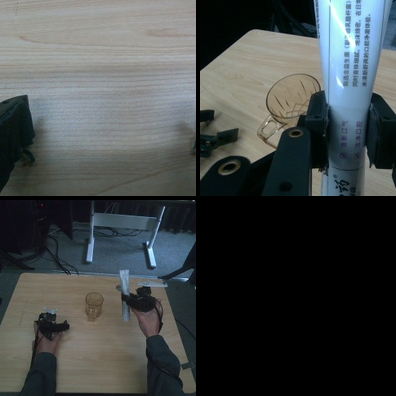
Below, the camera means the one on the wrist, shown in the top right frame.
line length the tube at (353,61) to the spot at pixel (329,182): 6.7 cm
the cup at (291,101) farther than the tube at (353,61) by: 23.0 cm
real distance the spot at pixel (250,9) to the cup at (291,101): 121.0 cm
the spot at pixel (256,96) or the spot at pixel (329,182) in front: the spot at pixel (329,182)
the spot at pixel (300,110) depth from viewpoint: 32.3 cm
